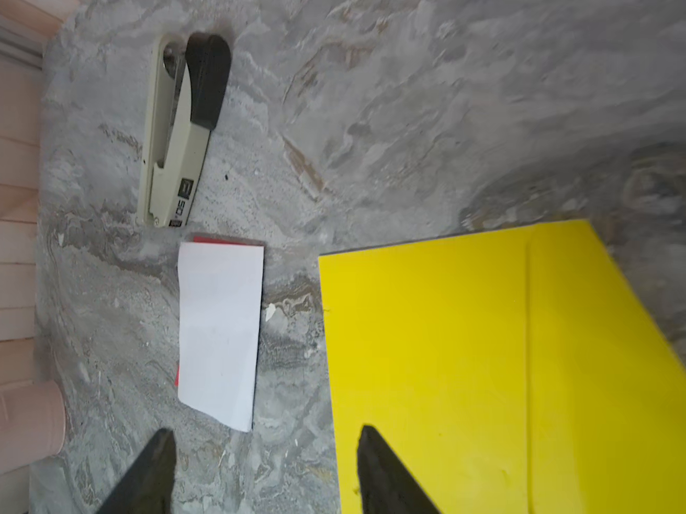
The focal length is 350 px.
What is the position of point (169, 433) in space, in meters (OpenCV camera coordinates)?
(-0.046, 0.044, 0.086)

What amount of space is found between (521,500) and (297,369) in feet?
0.396

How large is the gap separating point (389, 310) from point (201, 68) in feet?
0.682

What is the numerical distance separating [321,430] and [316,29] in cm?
23.7

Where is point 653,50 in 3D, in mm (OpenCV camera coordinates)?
(111, -72, 158)

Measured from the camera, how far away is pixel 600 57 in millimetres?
164

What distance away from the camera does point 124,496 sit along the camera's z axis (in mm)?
63

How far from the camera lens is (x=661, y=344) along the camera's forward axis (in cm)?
15.4

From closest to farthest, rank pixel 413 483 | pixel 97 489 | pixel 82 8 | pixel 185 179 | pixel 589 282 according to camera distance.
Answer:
pixel 413 483 → pixel 589 282 → pixel 185 179 → pixel 97 489 → pixel 82 8

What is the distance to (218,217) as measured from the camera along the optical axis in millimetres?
266

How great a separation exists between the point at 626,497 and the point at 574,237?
90mm

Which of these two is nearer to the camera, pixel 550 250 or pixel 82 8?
pixel 550 250

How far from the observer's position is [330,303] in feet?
0.710

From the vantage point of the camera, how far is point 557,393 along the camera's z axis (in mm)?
167

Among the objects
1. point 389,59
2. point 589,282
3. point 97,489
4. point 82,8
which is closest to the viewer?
point 589,282

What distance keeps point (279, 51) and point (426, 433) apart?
0.239m

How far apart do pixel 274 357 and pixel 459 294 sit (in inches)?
4.87

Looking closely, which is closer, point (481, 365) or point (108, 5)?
point (481, 365)

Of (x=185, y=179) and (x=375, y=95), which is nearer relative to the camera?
(x=375, y=95)

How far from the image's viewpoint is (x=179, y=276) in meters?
0.267

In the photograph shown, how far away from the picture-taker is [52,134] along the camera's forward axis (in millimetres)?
441

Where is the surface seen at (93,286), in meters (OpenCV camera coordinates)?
(-0.294, 0.034, 0.363)

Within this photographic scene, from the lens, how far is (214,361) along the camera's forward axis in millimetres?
254
